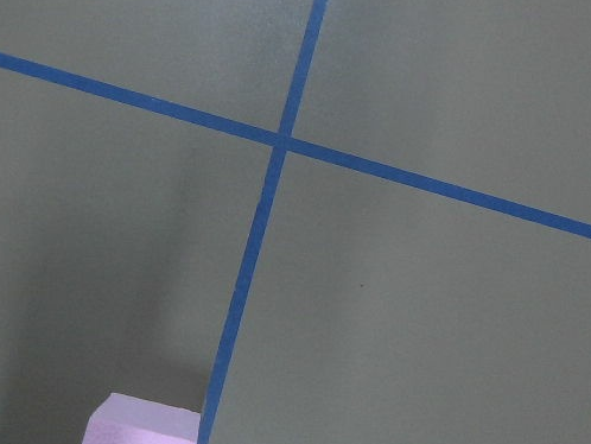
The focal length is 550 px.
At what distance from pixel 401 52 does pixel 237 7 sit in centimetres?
12.6

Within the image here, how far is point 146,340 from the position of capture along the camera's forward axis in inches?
14.42

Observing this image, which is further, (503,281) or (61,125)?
(503,281)

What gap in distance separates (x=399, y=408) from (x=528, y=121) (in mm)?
234

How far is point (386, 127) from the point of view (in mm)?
404

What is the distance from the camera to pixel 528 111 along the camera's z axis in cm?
42.2

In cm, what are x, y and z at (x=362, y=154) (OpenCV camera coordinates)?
(4.9, -4.9, 39.9)

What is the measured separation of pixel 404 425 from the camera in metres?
0.388

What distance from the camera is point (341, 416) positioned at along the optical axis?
0.382 m

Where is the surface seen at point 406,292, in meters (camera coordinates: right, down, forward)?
(0.079, 0.050, 0.396)

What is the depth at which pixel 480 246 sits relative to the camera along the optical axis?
0.407 metres

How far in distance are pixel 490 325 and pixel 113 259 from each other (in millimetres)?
271

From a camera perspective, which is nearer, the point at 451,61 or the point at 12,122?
the point at 12,122

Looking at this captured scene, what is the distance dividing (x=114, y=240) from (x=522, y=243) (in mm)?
294

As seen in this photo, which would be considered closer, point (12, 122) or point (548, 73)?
point (12, 122)

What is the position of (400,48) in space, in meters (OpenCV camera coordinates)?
(0.079, -0.130, 0.409)

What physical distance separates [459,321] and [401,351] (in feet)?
0.159

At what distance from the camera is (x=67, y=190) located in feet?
1.201

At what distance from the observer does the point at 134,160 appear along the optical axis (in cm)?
37.5

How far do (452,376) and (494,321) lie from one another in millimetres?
51

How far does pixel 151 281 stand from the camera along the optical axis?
1.213 feet
